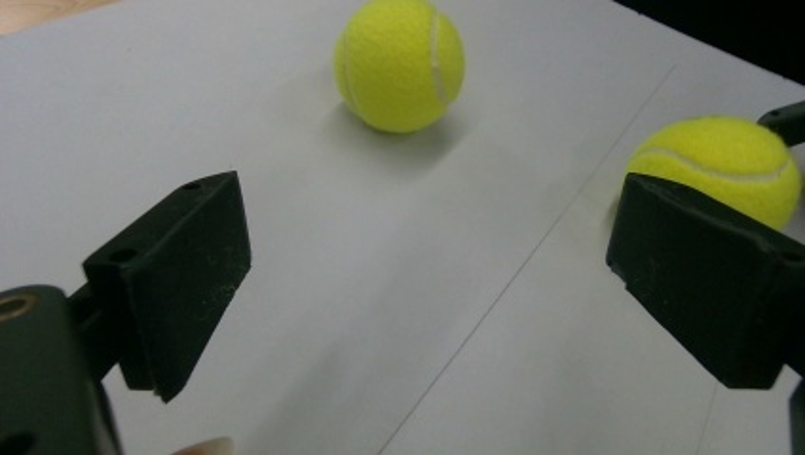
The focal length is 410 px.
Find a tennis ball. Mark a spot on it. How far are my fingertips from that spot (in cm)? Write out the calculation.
Where the fingertips would meet: pixel (420, 209), depth ≈ 10.8 cm
Tennis ball: pixel (397, 65), depth ≈ 18.4 cm
Ahead = object depth − fingertip depth = 18.4 − 10.8 = 7.6 cm
Right of the fingertips ≈ -0.7 cm
Down from the fingertips ≈ -6.8 cm
Distance = √(ahead² + right² + down²) = √(7.6² + (-0.7)² + (-6.8)²) = 10.2 cm
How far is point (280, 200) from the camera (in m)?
0.193
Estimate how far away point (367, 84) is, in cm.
19.1
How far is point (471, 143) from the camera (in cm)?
23.7
